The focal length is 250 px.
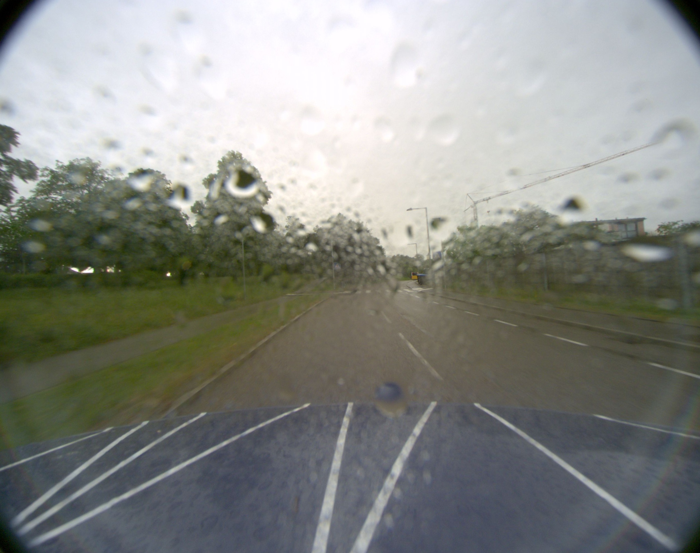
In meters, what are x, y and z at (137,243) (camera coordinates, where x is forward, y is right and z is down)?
(18.86, -16.43, -2.72)

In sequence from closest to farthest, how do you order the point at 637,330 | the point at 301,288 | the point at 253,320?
the point at 637,330, the point at 253,320, the point at 301,288

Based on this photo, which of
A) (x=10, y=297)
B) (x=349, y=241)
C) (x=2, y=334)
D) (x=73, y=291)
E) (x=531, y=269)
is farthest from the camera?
(x=349, y=241)

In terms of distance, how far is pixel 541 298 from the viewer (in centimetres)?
1158

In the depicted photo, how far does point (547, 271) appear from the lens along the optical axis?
39.5ft

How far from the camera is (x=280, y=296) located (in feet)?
74.2

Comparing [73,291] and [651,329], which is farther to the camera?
[73,291]

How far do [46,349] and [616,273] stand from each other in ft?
55.7

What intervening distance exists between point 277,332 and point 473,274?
16883 mm

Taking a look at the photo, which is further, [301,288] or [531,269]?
[301,288]

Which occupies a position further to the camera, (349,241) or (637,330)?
(349,241)

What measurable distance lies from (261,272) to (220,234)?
20.0m

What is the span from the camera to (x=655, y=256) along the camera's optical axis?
7.77 meters

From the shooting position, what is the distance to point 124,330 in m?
7.47

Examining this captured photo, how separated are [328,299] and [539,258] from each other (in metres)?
12.8

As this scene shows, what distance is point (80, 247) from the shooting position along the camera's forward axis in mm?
16498

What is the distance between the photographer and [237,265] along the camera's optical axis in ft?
89.5

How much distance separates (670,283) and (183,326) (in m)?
16.2

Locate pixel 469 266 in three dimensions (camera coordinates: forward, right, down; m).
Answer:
(19.89, 9.58, -1.00)

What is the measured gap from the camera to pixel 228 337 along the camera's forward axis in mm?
7041

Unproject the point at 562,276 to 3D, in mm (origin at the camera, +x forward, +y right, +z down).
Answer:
(11241, 9645, -101)

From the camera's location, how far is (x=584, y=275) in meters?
10.2

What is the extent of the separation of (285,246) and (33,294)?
37.1m
